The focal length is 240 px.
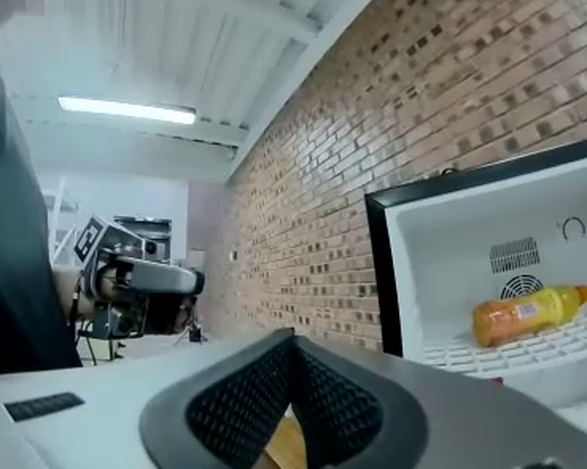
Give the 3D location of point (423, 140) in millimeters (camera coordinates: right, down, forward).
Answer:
(499, -349, 795)

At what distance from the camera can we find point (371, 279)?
1034mm

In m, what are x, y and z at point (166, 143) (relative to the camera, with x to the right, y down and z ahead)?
(-1.670, -1.153, 2.753)

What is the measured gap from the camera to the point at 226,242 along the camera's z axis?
3.065 meters

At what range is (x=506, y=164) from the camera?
18.8cm

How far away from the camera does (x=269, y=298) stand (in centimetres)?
192.8

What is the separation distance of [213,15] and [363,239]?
191.6 cm

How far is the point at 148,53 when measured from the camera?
1530mm

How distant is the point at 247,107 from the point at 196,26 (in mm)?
1077

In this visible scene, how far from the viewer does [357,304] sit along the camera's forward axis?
3.624ft

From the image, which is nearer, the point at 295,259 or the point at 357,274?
the point at 357,274

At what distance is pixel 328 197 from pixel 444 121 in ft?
2.356

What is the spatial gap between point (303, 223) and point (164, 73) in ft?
6.403

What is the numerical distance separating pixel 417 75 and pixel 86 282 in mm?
1170

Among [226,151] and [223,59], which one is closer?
[223,59]

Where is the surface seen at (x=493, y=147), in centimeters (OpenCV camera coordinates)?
(62.4, -25.6, 57.7)

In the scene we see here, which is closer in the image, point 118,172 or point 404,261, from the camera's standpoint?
point 404,261

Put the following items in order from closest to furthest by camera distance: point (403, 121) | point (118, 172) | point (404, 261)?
point (404, 261) < point (403, 121) < point (118, 172)

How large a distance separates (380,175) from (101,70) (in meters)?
2.583

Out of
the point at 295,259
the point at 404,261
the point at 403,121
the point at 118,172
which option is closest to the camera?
the point at 404,261

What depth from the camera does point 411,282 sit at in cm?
25.1

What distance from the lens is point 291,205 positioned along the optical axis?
65.14 inches

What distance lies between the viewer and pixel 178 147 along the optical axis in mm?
2834
